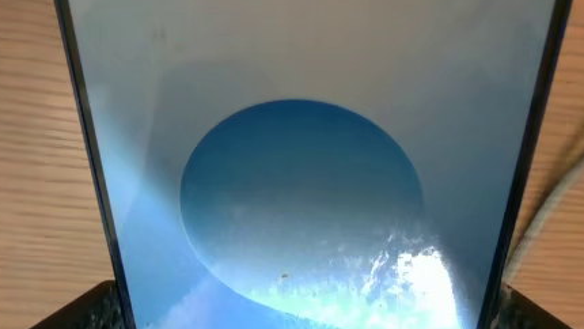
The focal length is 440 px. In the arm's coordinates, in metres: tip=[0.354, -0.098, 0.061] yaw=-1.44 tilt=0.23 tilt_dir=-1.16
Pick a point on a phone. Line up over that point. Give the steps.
Phone: pixel (313, 48)
Going straight down, the gripper lands at: (305, 308)
Error right in the image ≈ 0.000 m
Error up in the image ≈ 0.058 m
Image right, in the arm's axes = (cos(yaw), sin(yaw)) = (cos(-1.44), sin(-1.44)) = (0.130, -0.991)
Image up, in the arm's axes = (-sin(yaw), cos(yaw)) = (0.991, 0.130)
Move = error right · image right + error up · image up = 0.000 · (0.130, -0.991) + 0.058 · (0.991, 0.130) = (0.057, 0.008) m
Goal = tip + move = (0.354, -0.098) + (0.057, 0.008) = (0.411, -0.090) m
Length of the move = √(0.057² + 0.008²) = 0.058 m
Lined up already (within 0.02 m)? 0.058 ≥ 0.02, so no
